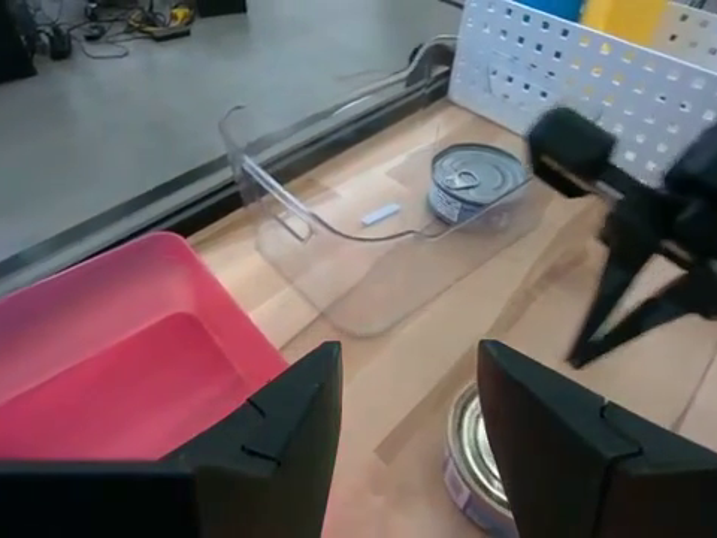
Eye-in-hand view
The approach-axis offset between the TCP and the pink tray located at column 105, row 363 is 17.8 cm.
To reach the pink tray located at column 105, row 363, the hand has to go left.
